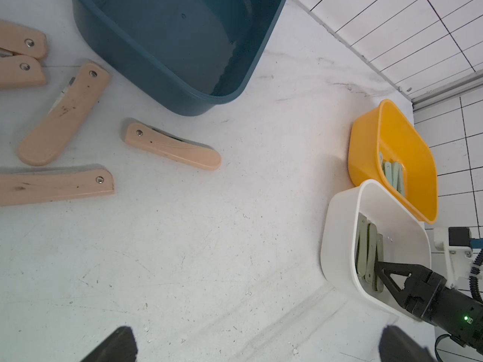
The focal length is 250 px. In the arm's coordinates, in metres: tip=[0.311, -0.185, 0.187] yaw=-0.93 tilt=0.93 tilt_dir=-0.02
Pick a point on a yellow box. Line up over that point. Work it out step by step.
Yellow box: at (364, 150)
Spot straight below the gripper: (130, 289)
Error right in the image ≈ 0.329 m
Error up in the image ≈ 0.184 m
Image right, in the arm's axes = (cos(yaw), sin(yaw)) = (cos(-0.93), sin(-0.93)) = (0.598, -0.802)
Image up, in the arm's axes = (-sin(yaw), cos(yaw)) = (0.802, 0.598)
Move = error right × image right + error up × image up = 0.329 × (0.598, -0.802) + 0.184 × (0.802, 0.598) = (0.344, -0.154) m
Target = tip + move = (0.311, -0.185) + (0.344, -0.154) = (0.655, -0.339) m
Distance to move = √(0.344² + (-0.154)²) = 0.377 m
Already lined up (within 0.02 m)? 0.377 ≥ 0.02, so no
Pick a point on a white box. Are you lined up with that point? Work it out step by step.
White box: at (341, 240)
Spot straight below the gripper: (130, 289)
Error right in the image ≈ 0.253 m
Error up in the image ≈ 0.045 m
Image right, in the arm's axes = (cos(yaw), sin(yaw)) = (cos(-0.93), sin(-0.93)) = (0.598, -0.802)
Image up, in the arm's axes = (-sin(yaw), cos(yaw)) = (0.802, 0.598)
Move = error right × image right + error up × image up = 0.253 × (0.598, -0.802) + 0.045 × (0.802, 0.598) = (0.187, -0.176) m
Target = tip + move = (0.311, -0.185) + (0.187, -0.176) = (0.498, -0.361) m
Distance to move = √(0.187² + (-0.176)²) = 0.257 m
Lined up (within 0.02 m)? 0.257 ≥ 0.02, so no
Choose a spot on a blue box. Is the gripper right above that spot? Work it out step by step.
Blue box: at (111, 25)
Spot straight below the gripper: (130, 289)
Error right in the image ≈ -0.046 m
Error up in the image ≈ 0.180 m
Image right, in the arm's axes = (cos(yaw), sin(yaw)) = (cos(-0.93), sin(-0.93)) = (0.598, -0.802)
Image up, in the arm's axes = (-sin(yaw), cos(yaw)) = (0.802, 0.598)
Move = error right × image right + error up × image up = -0.046 × (0.598, -0.802) + 0.180 × (0.802, 0.598) = (0.117, 0.145) m
Target = tip + move = (0.311, -0.185) + (0.117, 0.145) = (0.428, -0.040) m
Distance to move = √(0.117² + 0.145²) = 0.186 m
Lined up (within 0.02 m)? 0.186 ≥ 0.02, so no
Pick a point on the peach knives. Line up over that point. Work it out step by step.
Peach knives: at (64, 112)
Spot straight below the gripper: (130, 289)
Error right in the image ≈ -0.065 m
Error up in the image ≈ 0.133 m
Image right, in the arm's axes = (cos(yaw), sin(yaw)) = (cos(-0.93), sin(-0.93)) = (0.598, -0.802)
Image up, in the arm's axes = (-sin(yaw), cos(yaw)) = (0.802, 0.598)
Move = error right × image right + error up × image up = -0.065 × (0.598, -0.802) + 0.133 × (0.802, 0.598) = (0.068, 0.132) m
Target = tip + move = (0.311, -0.185) + (0.068, 0.132) = (0.379, -0.053) m
Distance to move = √(0.068² + 0.132²) = 0.148 m
Already lined up (within 0.02 m)? 0.148 ≥ 0.02, so no
